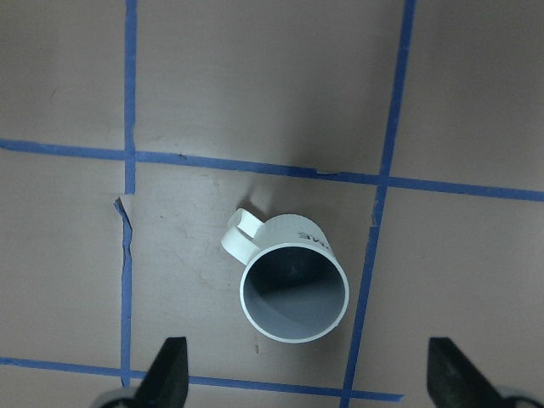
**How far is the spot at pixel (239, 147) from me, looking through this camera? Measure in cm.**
36.8 cm

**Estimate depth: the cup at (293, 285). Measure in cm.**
39.2 cm

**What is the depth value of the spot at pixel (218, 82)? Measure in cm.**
35.4 cm

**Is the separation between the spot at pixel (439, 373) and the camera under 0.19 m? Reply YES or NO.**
YES

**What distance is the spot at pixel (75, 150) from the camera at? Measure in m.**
0.367 m

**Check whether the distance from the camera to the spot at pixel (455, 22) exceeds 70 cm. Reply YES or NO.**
NO

